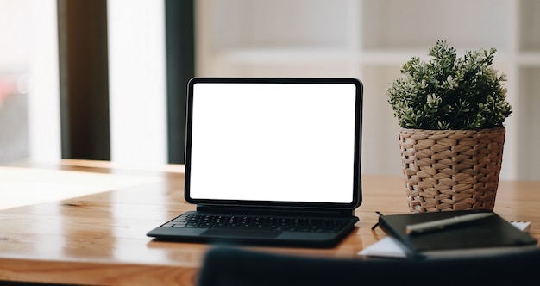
(1) What's the grasp width for the pen?
Solution: around 0.01 metres
(2) Find the true width of the woven wicker basket.
Solution: around 0.14 metres
(3) Real size comparison: the potted plant at (x=450, y=128) versus the notebook cover. Which is bigger?
Solution: the potted plant
(4) Along its longest axis, how long is the black keyboard?
Solution: around 0.25 metres
